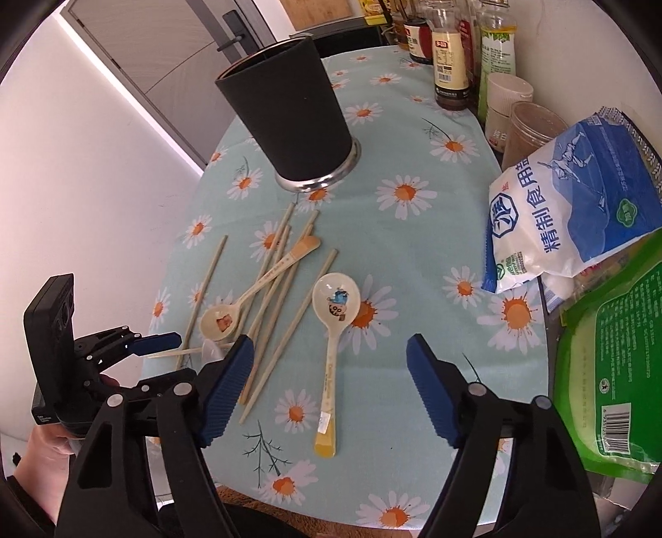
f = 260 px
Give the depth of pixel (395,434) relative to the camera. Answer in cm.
16.2 cm

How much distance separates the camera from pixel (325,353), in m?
0.209 m

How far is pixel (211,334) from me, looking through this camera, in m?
0.246 m

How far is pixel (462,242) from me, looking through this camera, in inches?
8.2 in

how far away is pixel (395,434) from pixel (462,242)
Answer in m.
0.173 m

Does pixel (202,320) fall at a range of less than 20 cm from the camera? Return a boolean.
false

